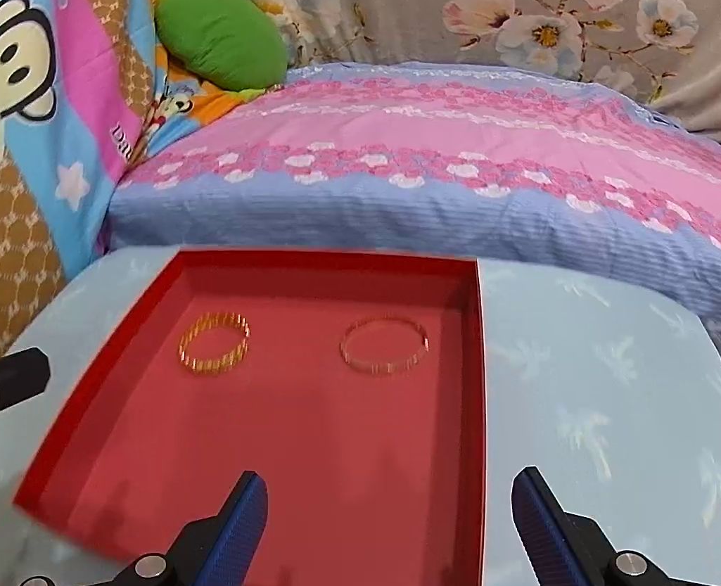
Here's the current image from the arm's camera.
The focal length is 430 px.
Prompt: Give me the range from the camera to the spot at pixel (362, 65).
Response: around 106.2 centimeters

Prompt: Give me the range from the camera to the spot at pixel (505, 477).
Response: around 21.6 centimeters

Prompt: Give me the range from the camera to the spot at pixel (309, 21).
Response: around 100.1 centimeters

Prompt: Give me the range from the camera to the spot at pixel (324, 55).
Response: around 107.6 centimeters

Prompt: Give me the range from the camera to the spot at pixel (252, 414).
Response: around 26.2 centimeters

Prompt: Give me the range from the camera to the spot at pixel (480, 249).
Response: around 42.2 centimeters

